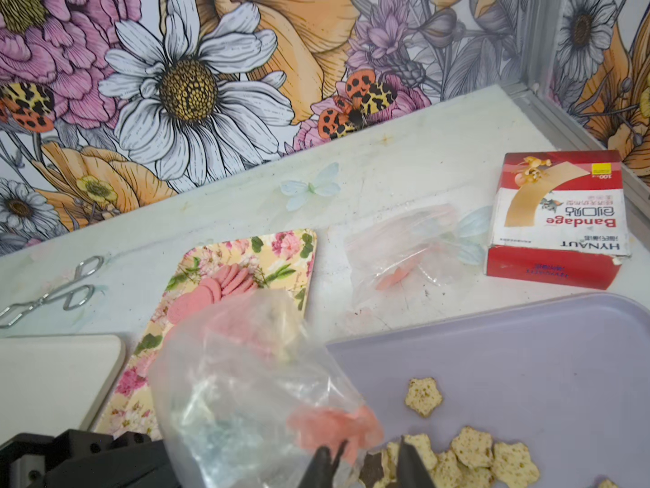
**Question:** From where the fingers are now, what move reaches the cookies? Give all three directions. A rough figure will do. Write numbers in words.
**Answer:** Right by seven centimetres, then down by eleven centimetres, then forward by eight centimetres

